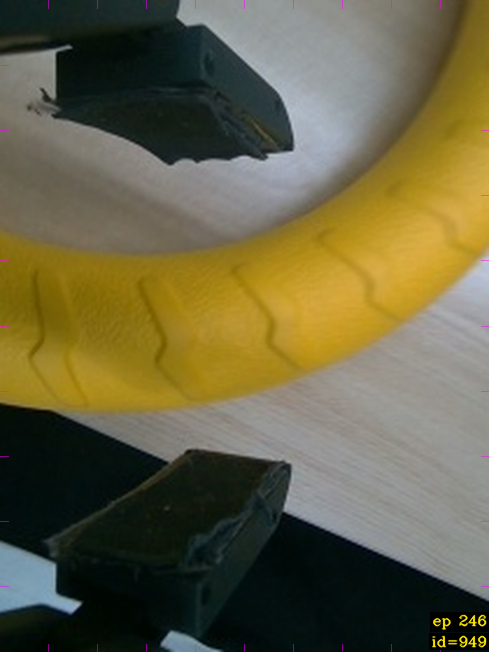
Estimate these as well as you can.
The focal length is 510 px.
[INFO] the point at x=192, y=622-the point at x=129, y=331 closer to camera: the point at x=192, y=622
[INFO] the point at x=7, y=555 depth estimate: 203 millimetres
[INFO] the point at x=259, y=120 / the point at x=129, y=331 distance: 58 millimetres
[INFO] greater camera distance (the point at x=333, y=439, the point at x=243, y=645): the point at x=243, y=645
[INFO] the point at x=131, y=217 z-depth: 154 millimetres
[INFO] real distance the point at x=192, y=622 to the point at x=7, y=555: 158 millimetres
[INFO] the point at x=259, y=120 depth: 88 millimetres
